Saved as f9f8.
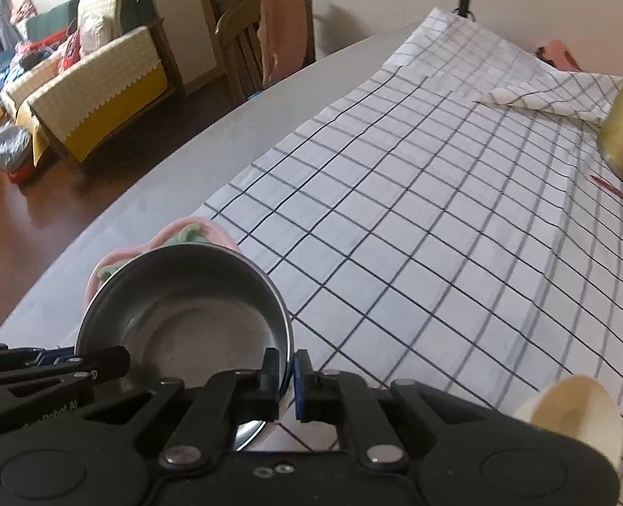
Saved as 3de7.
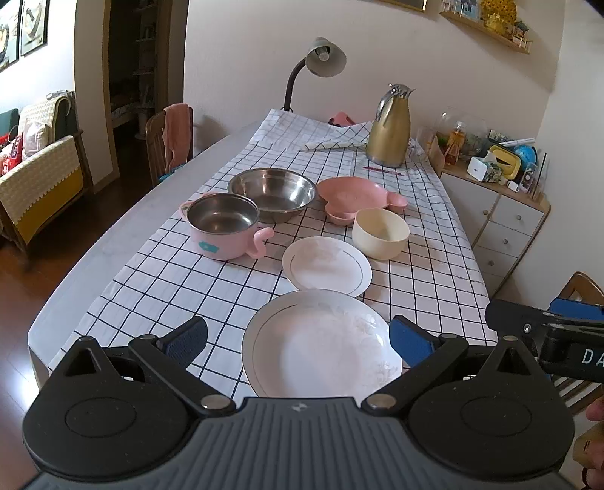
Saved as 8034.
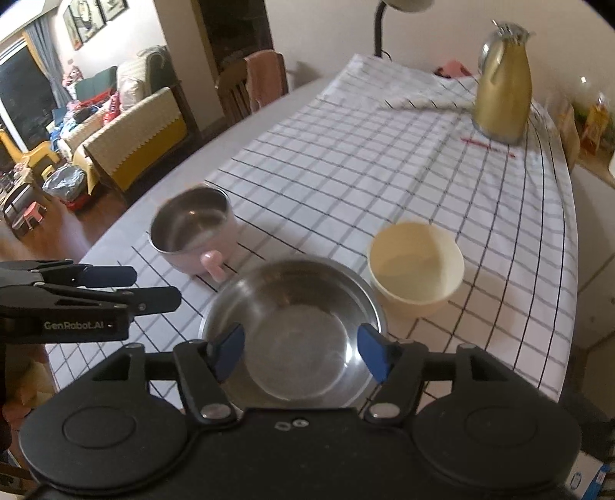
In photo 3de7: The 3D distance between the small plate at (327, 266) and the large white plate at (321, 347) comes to 174 millimeters.
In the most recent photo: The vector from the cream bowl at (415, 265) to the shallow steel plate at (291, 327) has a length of 182 millimeters.
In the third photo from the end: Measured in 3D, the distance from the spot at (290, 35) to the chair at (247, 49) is 175 millimeters.
